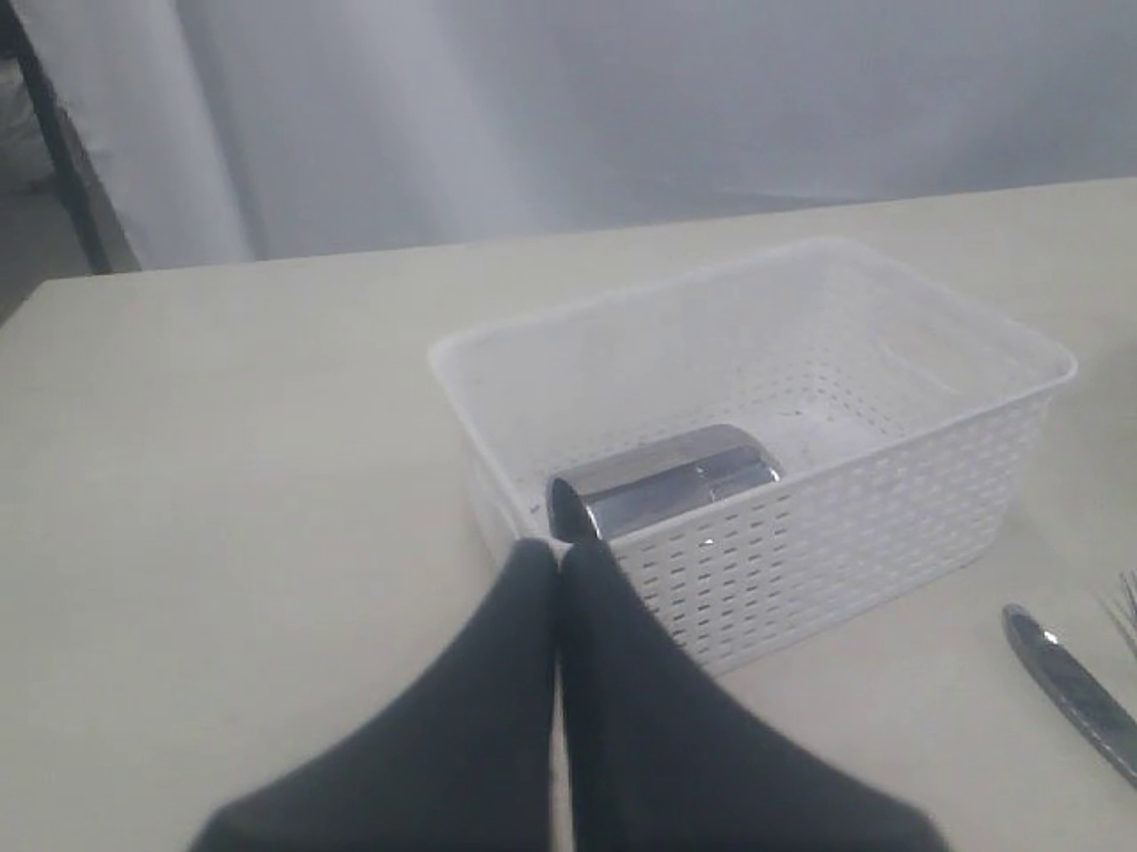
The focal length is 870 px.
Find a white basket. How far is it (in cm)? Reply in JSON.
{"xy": [898, 398], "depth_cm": 41.3}
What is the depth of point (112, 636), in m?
0.361
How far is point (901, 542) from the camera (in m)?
0.332
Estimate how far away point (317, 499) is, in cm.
42.7
